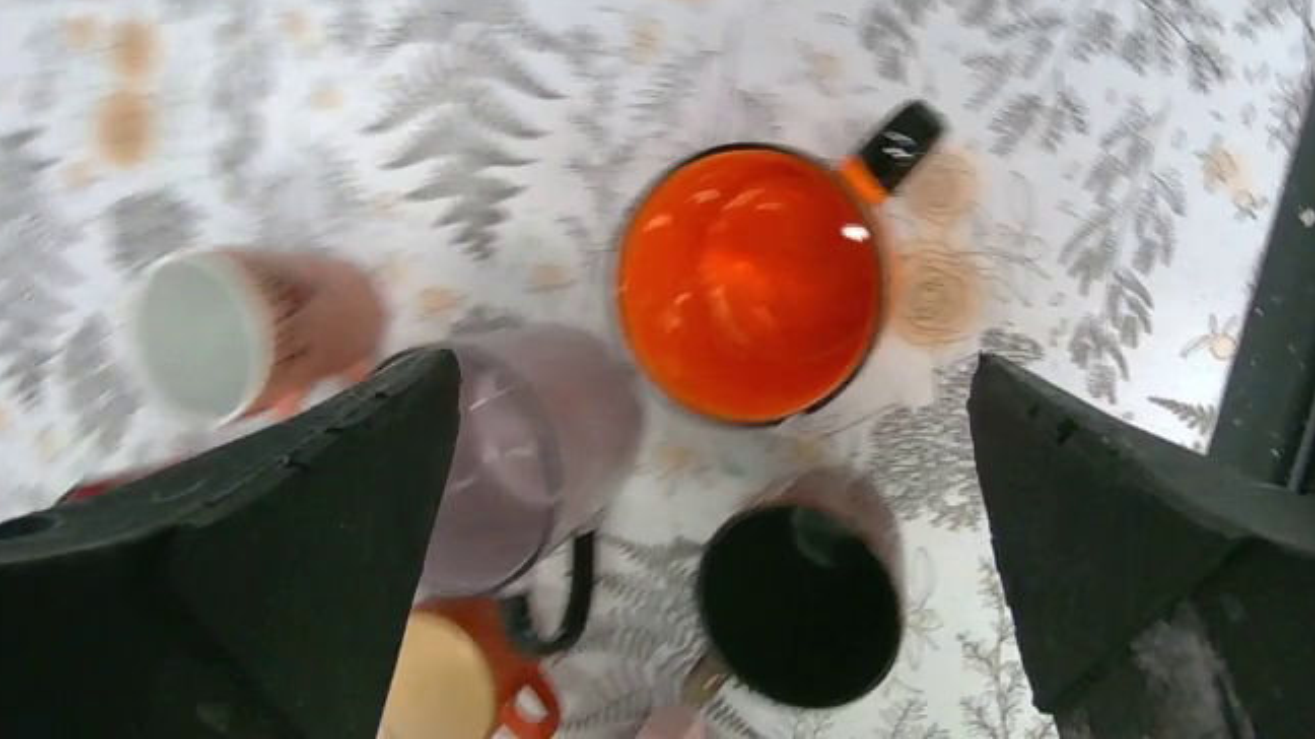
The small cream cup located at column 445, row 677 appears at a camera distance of 0.35 m.
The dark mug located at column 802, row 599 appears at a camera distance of 0.33 m.
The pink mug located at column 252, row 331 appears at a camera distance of 0.33 m.
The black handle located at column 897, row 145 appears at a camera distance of 0.32 m.
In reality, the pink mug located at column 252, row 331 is 0.06 m wide.
